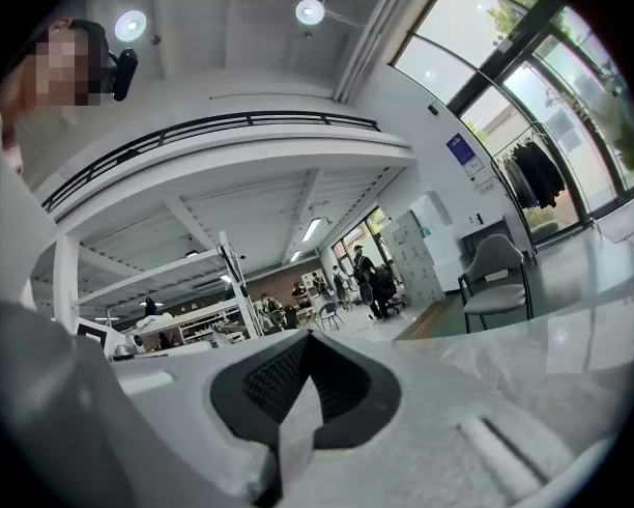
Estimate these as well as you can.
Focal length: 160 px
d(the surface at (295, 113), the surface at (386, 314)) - 4.2 m
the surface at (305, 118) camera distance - 2.1 m
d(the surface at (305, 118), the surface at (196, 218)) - 2.3 m
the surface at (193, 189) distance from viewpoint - 1.3 m
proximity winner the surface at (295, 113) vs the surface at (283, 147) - the surface at (283, 147)
